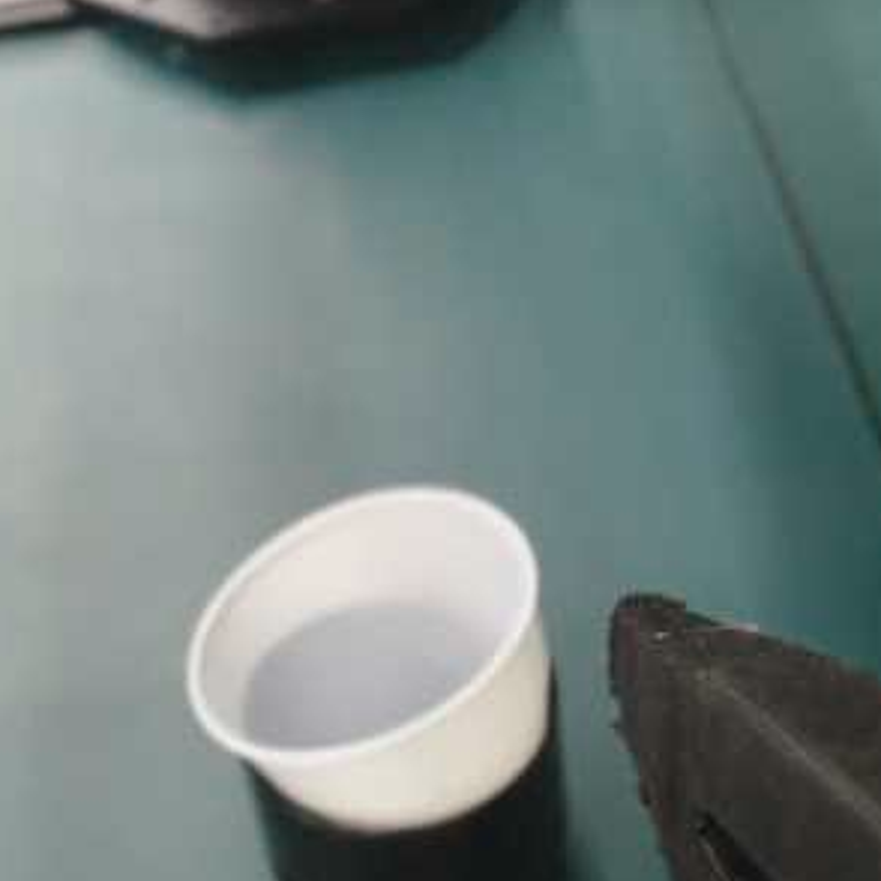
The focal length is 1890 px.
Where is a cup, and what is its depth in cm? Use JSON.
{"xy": [373, 651], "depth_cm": 43.7}
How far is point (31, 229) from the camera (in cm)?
67.8
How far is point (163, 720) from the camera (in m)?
0.507
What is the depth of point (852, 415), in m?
0.551
